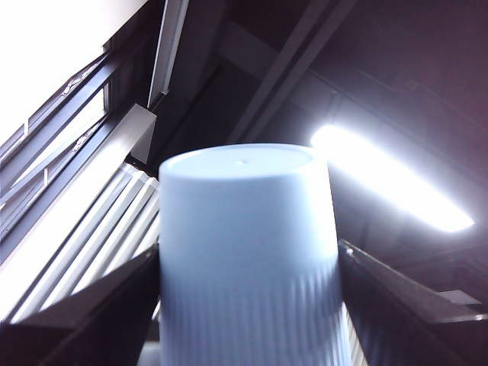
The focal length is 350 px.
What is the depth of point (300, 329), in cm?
10.1
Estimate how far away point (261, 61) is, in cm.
325.7
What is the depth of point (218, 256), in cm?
9.8
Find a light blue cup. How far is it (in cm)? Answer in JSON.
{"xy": [252, 297], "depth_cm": 9.8}
